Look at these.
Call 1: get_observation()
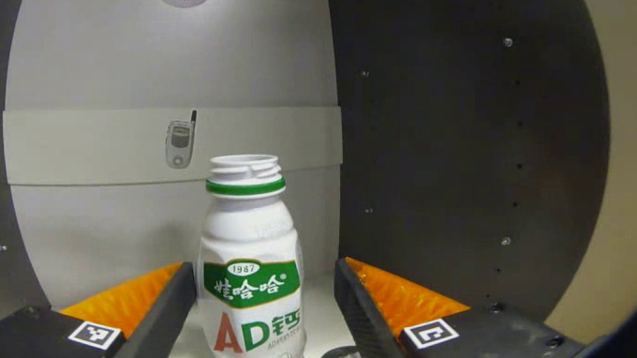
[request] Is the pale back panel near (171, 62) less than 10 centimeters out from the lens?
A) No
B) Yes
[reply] A
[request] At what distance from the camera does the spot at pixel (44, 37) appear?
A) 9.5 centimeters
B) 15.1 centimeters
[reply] B
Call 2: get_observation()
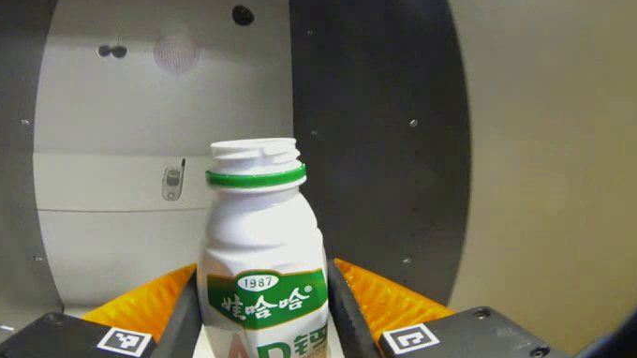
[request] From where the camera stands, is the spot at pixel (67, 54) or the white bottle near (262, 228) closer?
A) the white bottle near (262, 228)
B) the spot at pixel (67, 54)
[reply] A
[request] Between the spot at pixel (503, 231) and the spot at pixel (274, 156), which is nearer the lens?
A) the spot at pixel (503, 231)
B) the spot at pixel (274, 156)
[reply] B
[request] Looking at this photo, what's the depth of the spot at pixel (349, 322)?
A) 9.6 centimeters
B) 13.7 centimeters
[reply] A
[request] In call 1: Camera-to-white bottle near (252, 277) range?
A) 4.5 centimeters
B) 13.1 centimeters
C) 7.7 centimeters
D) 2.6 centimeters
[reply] B
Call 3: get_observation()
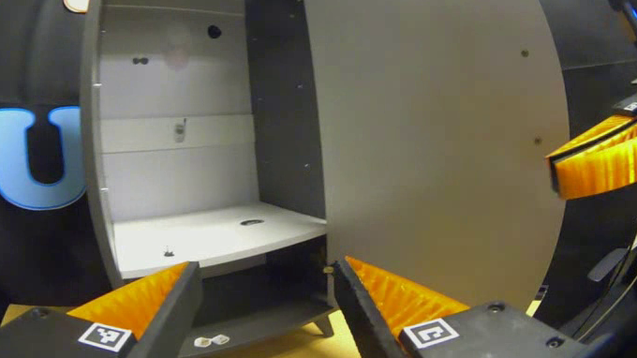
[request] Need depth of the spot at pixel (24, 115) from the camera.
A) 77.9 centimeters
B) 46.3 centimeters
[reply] B
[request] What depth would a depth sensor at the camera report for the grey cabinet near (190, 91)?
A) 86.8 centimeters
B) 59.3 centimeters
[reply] B
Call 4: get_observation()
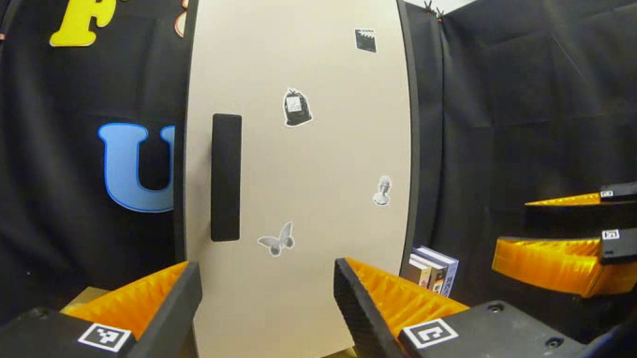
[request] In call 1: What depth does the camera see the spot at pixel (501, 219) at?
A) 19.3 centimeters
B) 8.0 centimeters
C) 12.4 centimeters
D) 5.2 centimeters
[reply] A
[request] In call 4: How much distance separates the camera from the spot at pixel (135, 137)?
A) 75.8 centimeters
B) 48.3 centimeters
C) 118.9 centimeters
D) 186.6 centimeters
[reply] A
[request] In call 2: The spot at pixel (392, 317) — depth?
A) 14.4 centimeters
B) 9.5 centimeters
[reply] B
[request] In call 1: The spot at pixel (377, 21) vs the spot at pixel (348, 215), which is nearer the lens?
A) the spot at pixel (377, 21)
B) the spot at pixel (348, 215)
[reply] A
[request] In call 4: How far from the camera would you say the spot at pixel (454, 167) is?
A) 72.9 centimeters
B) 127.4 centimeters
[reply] B
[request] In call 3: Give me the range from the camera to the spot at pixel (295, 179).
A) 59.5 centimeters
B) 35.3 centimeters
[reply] A
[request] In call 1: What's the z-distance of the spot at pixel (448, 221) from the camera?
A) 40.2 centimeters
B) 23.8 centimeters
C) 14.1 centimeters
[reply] B
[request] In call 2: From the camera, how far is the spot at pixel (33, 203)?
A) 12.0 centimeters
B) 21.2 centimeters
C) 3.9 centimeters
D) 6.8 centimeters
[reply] B
